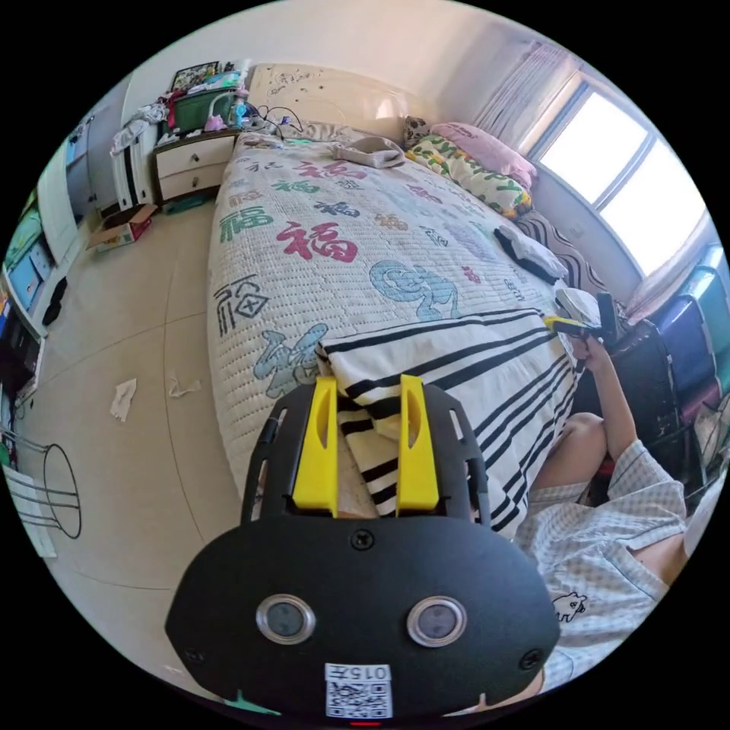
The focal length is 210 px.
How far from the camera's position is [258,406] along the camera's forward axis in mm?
175

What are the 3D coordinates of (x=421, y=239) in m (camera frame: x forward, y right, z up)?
(0.398, 0.112, 0.283)

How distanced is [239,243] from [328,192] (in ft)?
0.964

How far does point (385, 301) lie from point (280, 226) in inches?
8.78

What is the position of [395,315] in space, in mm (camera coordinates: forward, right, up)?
(274, 35, 74)

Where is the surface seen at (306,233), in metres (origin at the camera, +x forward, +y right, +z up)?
(0.297, -0.102, 0.227)

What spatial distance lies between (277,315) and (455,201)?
3.062ft

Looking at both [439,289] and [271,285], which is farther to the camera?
[439,289]

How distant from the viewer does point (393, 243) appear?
359mm

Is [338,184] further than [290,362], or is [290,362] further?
[338,184]

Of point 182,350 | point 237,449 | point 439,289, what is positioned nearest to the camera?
point 237,449

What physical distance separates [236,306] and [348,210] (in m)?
0.331

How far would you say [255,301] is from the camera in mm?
215

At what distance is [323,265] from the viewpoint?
0.272m

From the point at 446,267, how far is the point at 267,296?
34.3cm

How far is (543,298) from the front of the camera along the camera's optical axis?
1.808 ft

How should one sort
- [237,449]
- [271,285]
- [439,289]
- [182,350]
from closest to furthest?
1. [237,449]
2. [271,285]
3. [439,289]
4. [182,350]

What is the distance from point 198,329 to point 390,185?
33.64 inches

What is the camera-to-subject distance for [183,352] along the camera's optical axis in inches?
23.67

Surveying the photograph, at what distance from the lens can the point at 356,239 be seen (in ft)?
1.083

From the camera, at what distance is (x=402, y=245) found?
0.366 meters

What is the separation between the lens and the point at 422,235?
40.7 cm

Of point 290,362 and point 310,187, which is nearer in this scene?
point 290,362
